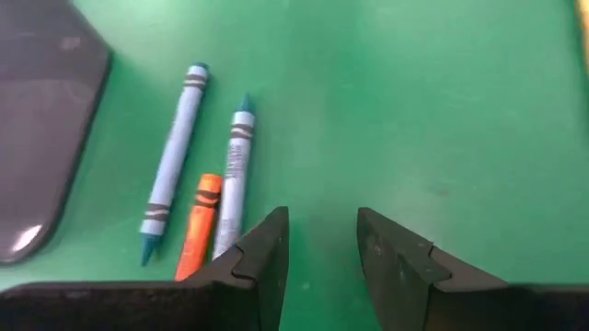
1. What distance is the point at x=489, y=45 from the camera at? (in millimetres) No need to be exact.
130
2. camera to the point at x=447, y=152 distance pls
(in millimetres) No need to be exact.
117
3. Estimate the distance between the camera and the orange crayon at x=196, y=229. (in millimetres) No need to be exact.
114
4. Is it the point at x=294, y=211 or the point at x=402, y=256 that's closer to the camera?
point at x=402, y=256
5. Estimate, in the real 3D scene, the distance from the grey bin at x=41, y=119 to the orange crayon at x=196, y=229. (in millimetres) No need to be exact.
79
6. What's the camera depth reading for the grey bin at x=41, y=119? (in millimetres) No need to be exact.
121
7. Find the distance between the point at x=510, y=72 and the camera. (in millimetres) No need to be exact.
124
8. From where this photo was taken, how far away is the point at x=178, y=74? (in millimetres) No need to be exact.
150
